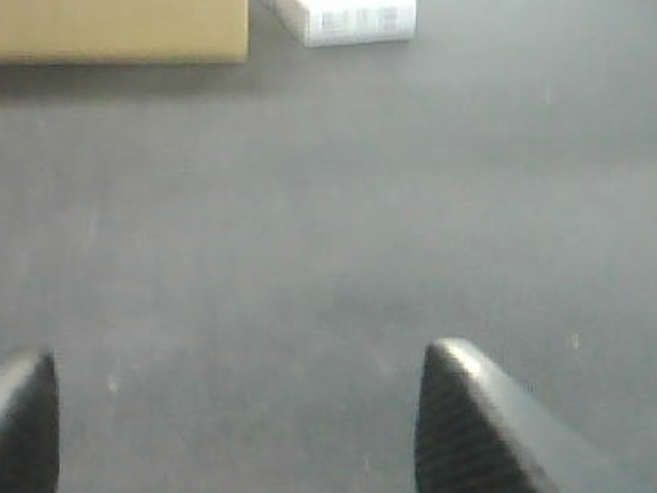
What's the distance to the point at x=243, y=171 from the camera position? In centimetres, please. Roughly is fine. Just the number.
73
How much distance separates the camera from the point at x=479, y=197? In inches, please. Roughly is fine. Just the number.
28
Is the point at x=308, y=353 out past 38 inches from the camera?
No
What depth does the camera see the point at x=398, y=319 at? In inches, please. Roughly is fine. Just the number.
22
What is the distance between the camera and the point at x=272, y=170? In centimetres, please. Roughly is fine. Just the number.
74
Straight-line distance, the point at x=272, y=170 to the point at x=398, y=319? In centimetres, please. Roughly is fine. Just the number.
22
